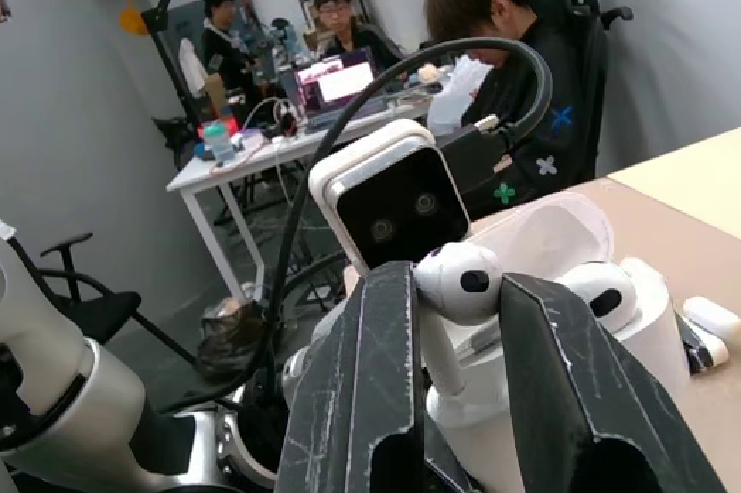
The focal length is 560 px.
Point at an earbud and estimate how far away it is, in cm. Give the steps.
Position in the image: (460, 276)
Edge pixels: (452, 320), (462, 243)
Size in the image = √((462 - 452)² + (320 - 243)²) = 78 px
True size ≈ 1.4 cm
Distance = focal length × true size / size in the image = 560 × 1.4 / 78 = 10.1 cm
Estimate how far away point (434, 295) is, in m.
0.098
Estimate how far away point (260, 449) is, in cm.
31.4
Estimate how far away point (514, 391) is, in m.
0.088
